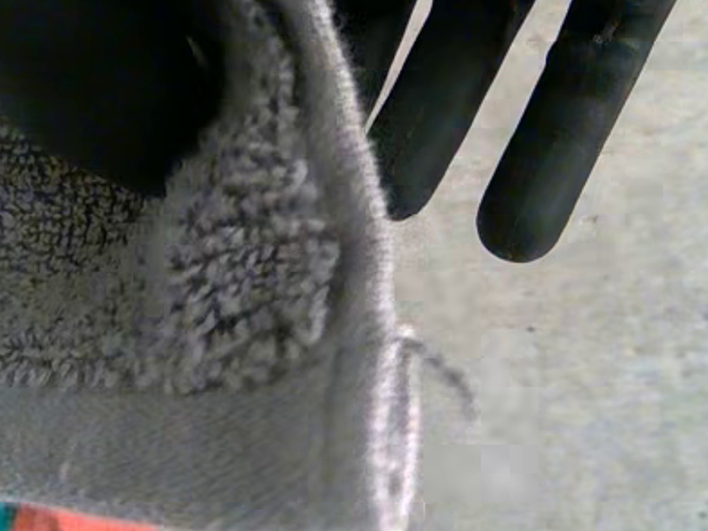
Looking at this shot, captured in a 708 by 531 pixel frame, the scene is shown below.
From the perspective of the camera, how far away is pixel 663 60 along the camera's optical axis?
65.3 centimetres

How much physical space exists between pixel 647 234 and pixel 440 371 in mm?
255

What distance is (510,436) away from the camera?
0.814 meters

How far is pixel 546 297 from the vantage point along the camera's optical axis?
750 millimetres

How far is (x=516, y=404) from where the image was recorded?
798mm

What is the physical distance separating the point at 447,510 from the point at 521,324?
0.256 m

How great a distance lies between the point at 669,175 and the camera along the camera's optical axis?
27.09 inches

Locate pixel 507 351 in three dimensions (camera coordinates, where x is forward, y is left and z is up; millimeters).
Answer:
(778, -163, -92)

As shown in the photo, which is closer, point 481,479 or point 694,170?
point 694,170

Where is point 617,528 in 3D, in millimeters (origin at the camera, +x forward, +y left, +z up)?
(830, -294, -295)

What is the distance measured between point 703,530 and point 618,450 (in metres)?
0.131

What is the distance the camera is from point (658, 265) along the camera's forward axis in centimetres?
71.9

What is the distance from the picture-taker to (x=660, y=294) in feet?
2.392

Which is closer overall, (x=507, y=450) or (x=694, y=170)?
(x=694, y=170)

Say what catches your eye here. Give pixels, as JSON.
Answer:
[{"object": "towel", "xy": [4, 297]}]

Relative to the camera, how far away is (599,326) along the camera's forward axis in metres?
0.751

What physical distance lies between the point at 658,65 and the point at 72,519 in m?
0.602
